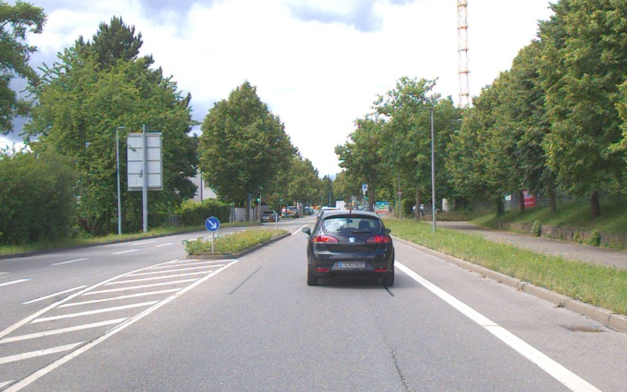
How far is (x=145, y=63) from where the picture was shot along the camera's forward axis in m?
63.5

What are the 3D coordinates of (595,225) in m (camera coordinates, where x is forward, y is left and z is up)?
(37.13, -12.68, -1.25)

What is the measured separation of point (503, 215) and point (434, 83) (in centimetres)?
1120

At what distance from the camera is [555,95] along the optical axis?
1374 inches

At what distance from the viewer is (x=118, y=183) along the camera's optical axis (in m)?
57.5

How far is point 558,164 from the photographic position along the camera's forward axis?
3361 centimetres

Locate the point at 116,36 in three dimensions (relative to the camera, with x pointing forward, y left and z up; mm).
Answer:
(64511, 15037, 11614)

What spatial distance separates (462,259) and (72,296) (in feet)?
38.0

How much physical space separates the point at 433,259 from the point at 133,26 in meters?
48.0

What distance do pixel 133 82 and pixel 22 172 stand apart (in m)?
28.5

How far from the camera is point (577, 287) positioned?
13114mm

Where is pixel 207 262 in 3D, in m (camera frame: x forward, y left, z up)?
(22.66, 2.87, -1.71)

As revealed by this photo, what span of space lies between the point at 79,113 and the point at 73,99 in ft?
9.95

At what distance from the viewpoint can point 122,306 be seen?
41.6ft

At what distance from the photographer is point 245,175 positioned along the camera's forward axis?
78.3 meters

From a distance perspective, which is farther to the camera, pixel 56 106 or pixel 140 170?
pixel 56 106

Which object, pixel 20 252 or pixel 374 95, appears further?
pixel 374 95

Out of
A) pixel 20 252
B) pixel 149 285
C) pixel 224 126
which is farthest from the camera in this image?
pixel 224 126

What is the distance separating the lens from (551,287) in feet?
46.8

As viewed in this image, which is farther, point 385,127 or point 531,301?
point 385,127

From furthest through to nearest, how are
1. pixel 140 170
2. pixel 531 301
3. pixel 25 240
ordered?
pixel 140 170 > pixel 25 240 > pixel 531 301

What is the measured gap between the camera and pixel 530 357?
8.40m

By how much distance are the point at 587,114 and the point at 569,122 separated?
2.45ft
